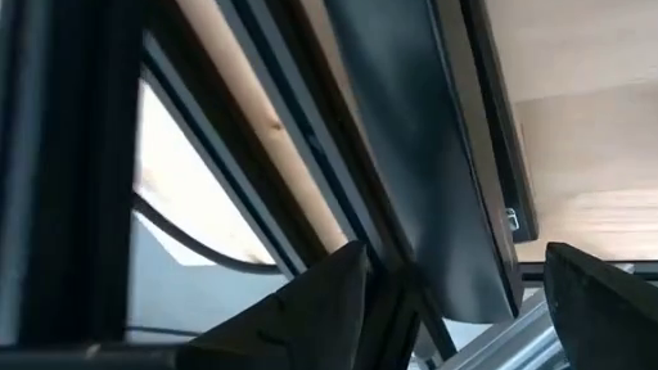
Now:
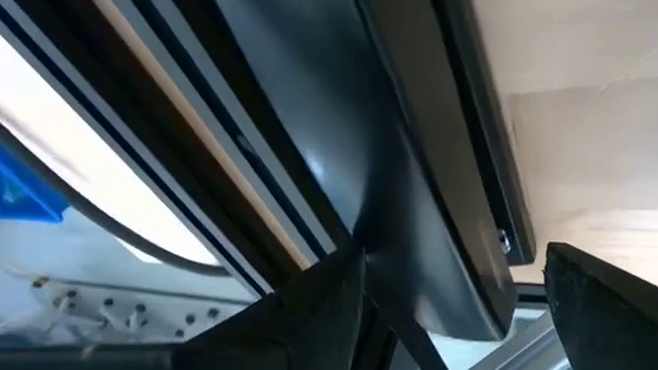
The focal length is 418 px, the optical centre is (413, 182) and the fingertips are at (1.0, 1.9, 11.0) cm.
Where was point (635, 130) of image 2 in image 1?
[610, 127]
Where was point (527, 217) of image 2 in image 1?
[532, 200]
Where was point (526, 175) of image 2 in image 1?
[530, 165]
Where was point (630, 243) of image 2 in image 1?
[613, 219]
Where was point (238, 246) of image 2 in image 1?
[289, 238]
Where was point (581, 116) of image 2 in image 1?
[571, 118]
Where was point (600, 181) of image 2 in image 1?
[587, 169]
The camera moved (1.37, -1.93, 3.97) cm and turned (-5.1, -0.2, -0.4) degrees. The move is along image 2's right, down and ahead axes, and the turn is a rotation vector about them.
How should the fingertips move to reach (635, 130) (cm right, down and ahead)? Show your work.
In image 1: (610, 127)
Lens distortion: small
With the camera's turn undone = (610, 127) rotated by (5.1, 0.2, 0.4) degrees = (615, 90)
Disparity in y = 90 - 130 = -40 px
Pixels from centre = 90 - 182 = -92 px
Depth = (focal length * move down - pixels from centre * move ahead) / disparity = (418 * (-1.93) - (-92) * 3.97) / (-40) = (-806.74 - (-365.24)) / (-40) = -441.5 / (-40) = 11.0 cm
Right of the camera = (x - centre x) * depth / focal length = (635 - 413) * 11.0 / 418 = 5.8 cm
Down from the camera = (y - centre y) * depth / focal length = (130 - 182) * 11.0 / 418 = -1.4 cm
From the fingertips = (right, down, depth) - fingertips = (5.8, -1.4, 11.0) - (1.0, 1.9, 11.0) = (4.8, -3.3, 0.0) cm
Would closing now pinch that exact spot? no
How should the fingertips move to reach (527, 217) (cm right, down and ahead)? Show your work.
In image 1: (532, 200)
Lens distortion: small
With the camera's turn undone = (532, 200) rotated by (5.1, 0.2, 0.4) degrees = (534, 164)
Disparity in y = 164 - 217 = -53 px
Pixels from centre = 164 - 182 = -18 px
Depth = (focal length * move down - pixels from centre * move ahead) / disparity = (418 * (-1.93) - (-18) * 3.97) / (-53) = (-806.74 - (-71.46)) / (-53) = -735.28 / (-53) = 13.9 cm
Right of the camera = (x - centre x) * depth / focal length = (527 - 413) * 13.9 / 418 = 3.8 cm
Down from the camera = (y - centre y) * depth / focal length = (217 - 182) * 13.9 / 418 = 1.2 cm
From the fingertips = (right, down, depth) - fingertips = (3.8, 1.2, 13.9) - (1.0, 1.9, 11.0) = (2.8, -0.7, 2.9) cm
Would closing now pinch that exact spot? no
